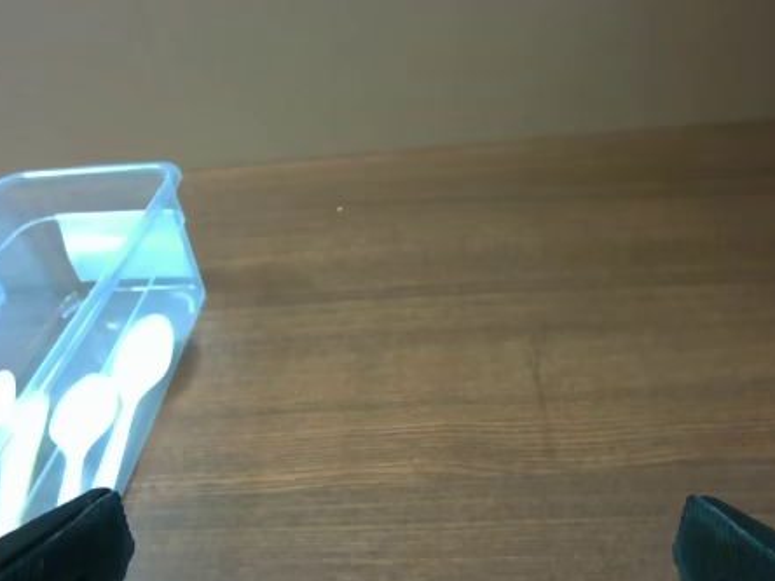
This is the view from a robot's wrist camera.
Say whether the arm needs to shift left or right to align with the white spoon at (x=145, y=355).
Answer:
With the gripper as reference, the white spoon at (x=145, y=355) sits to the left.
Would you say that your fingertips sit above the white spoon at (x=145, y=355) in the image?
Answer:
No.
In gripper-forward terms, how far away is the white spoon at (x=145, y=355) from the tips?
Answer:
Moving straight along its axis, the tool tip reaches the level of the white spoon at (x=145, y=355) after 24.0 cm.
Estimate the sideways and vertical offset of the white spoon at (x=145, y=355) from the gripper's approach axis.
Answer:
To line the gripper up with the white spoon at (x=145, y=355) in its own frame, it should move 16.3 cm left and 10.1 cm down.
